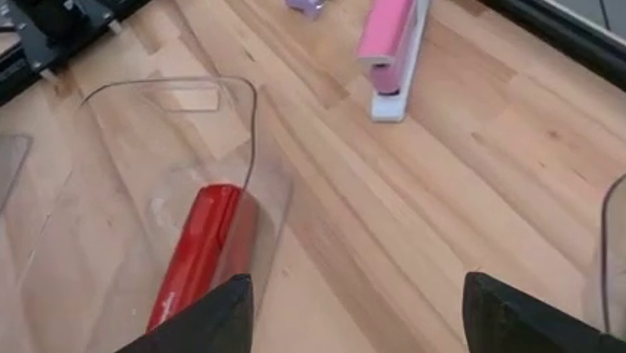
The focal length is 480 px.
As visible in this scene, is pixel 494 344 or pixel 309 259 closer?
pixel 494 344

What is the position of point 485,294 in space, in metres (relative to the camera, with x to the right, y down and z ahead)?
(0.034, 0.023, 0.091)

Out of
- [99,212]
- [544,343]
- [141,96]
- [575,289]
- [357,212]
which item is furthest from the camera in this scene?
[141,96]

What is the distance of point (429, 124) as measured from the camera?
0.413 metres

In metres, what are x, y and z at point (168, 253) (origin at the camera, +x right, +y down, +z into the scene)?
(-0.130, 0.070, 0.427)

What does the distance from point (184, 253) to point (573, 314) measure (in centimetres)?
27.2

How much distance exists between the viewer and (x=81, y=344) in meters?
0.403

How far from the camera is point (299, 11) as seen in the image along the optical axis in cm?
54.5

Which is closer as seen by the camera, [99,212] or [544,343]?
[544,343]

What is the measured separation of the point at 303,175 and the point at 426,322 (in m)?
0.168

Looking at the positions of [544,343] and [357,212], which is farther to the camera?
[357,212]

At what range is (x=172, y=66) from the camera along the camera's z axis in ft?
1.850

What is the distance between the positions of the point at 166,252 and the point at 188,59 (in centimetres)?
24.3

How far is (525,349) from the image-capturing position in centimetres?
7.7

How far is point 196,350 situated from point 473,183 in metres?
0.337

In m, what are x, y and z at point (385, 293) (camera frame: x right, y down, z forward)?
(0.054, 0.087, 0.346)

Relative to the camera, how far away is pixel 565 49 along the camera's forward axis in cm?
40.5

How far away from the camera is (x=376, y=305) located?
13.51 inches

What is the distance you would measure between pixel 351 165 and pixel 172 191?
0.585 ft

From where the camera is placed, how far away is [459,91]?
421 millimetres

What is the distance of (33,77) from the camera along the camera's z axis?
2.071 ft

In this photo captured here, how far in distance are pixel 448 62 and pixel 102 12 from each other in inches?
17.80

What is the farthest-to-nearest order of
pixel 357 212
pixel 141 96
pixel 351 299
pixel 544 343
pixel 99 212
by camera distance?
pixel 141 96
pixel 99 212
pixel 357 212
pixel 351 299
pixel 544 343
